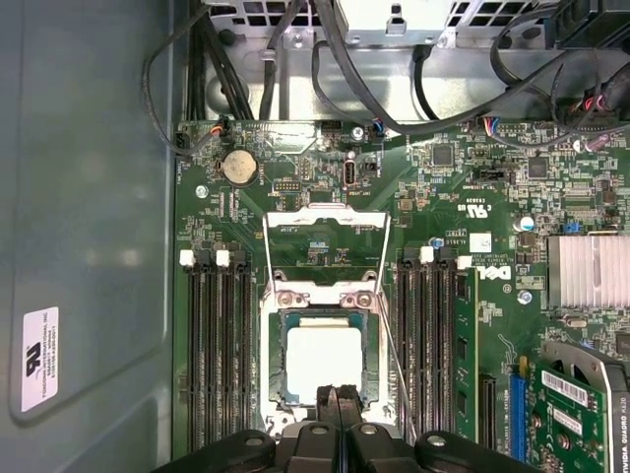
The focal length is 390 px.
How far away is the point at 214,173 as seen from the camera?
0.237 metres

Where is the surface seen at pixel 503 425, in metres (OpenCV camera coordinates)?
(0.113, 0.109, 0.229)

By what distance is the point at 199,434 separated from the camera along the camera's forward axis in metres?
0.230

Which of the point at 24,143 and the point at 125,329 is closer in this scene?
the point at 24,143

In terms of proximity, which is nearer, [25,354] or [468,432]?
[25,354]

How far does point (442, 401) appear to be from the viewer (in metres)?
0.229

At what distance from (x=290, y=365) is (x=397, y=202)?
115 millimetres

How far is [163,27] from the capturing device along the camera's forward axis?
0.224 meters

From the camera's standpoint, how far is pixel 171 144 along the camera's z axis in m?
0.215

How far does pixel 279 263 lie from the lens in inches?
9.26

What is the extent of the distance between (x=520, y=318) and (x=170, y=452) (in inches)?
8.84

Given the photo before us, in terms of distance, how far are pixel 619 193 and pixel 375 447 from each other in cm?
23.4

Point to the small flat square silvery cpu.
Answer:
(324, 360)

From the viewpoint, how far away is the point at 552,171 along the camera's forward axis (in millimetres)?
236

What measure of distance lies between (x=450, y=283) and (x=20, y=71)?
21.5 cm

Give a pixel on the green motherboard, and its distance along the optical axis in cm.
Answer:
[296,170], 23.7 cm

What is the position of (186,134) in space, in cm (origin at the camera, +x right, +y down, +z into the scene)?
(-7.6, -6.4, 23.5)

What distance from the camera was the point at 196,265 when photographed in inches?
8.85

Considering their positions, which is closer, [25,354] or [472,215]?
[25,354]
